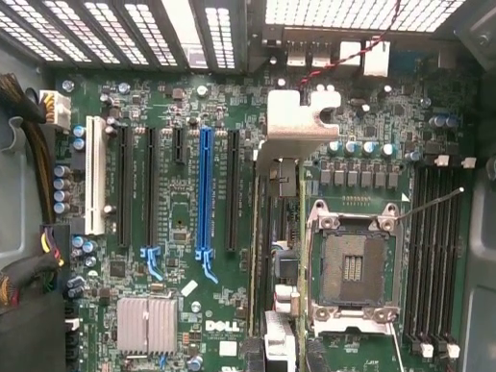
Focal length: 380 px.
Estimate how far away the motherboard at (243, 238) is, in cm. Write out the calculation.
True span ≈ 30.6 cm
Endpoints: (72, 246), (468, 228)
Span in pixels = sqrt((468 - 72)^2 + (246 - 228)^2) = 396 px
Distance from the camera = focal length * true span / span in pixels = 380 * 30.6 / 396 = 29.4 cm
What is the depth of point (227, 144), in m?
0.280
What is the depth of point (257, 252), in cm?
29.1
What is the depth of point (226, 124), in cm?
28.7
